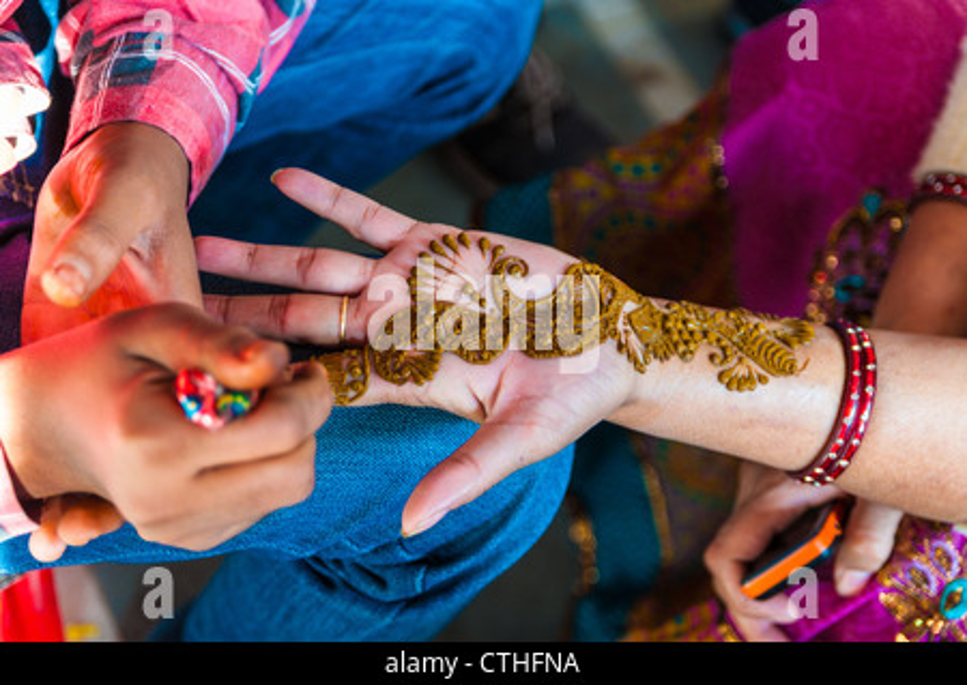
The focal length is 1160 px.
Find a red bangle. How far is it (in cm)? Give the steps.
Location: (847, 409)
Opposite edges: (826, 484), (867, 333)
Size in pixels = √((867 − 826)² + (484 − 333)²) = 156 px
Actual size ≈ 6.2 cm
Depth = focal length × actual size / size in pixels = 1160 × 6.2 / 156 = 46.1 cm
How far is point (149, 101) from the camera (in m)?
0.423
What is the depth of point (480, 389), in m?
0.443
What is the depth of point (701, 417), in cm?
47.0
